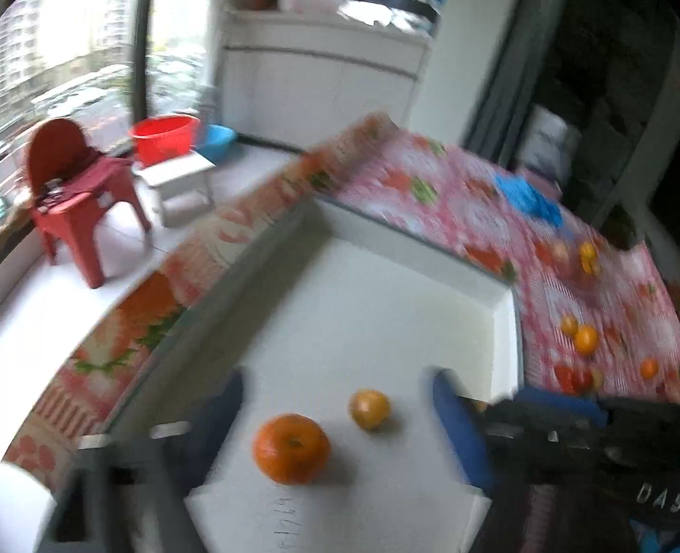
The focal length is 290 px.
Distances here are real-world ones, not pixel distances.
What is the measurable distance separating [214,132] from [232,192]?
1.857ft

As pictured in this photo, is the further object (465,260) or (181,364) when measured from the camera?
(465,260)

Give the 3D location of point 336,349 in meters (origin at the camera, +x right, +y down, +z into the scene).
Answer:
(-0.002, 0.048, 0.189)

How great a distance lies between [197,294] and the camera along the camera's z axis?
196 millimetres

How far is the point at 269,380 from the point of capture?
6.42 inches

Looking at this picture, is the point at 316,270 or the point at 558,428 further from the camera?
the point at 316,270

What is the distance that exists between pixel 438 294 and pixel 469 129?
119.3 centimetres

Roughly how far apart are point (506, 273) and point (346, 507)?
29.4 centimetres

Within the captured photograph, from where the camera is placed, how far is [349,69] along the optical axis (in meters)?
1.160

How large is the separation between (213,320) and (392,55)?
141.3 centimetres

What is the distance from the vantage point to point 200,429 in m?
0.069

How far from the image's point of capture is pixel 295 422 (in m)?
0.123

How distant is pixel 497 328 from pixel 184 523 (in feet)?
0.843

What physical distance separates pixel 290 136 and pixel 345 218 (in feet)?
4.830

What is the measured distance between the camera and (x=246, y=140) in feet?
5.160

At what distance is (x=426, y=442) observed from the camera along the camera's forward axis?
0.154 meters

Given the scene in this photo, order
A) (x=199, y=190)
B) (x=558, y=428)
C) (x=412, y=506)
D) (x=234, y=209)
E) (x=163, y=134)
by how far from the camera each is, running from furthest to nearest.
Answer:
(x=199, y=190) → (x=163, y=134) → (x=234, y=209) → (x=412, y=506) → (x=558, y=428)

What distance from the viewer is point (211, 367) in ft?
0.524

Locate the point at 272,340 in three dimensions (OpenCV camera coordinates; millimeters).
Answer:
(-44, 41, 183)

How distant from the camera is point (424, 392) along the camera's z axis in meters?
0.179

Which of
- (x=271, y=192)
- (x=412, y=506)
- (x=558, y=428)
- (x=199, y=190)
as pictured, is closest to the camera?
(x=558, y=428)

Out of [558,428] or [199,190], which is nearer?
[558,428]

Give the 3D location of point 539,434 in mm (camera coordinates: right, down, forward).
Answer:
(77, 59, 80)
